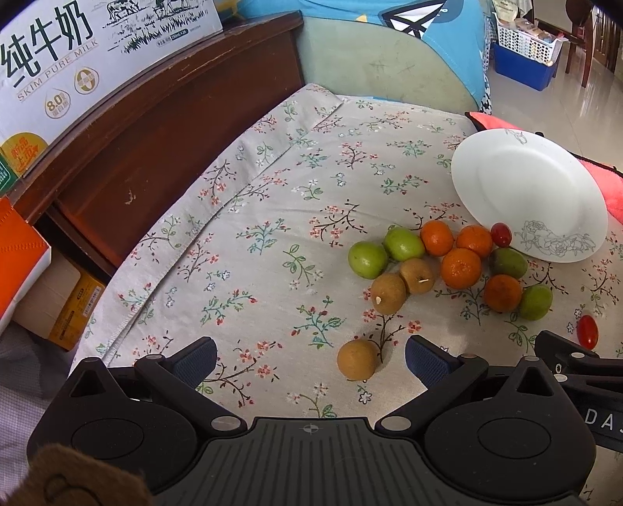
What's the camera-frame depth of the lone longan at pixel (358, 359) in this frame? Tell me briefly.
0.187 meters from the camera.
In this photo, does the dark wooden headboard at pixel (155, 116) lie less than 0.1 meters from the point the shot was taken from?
no
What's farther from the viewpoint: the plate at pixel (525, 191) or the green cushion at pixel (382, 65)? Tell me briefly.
The green cushion.
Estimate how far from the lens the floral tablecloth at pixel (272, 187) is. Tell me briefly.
0.341 meters from the camera.
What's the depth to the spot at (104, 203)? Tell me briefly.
Roughly 0.237 meters.
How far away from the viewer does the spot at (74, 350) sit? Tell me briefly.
Maybe 0.341 meters.
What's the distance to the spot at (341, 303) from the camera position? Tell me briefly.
Maybe 0.238 meters.
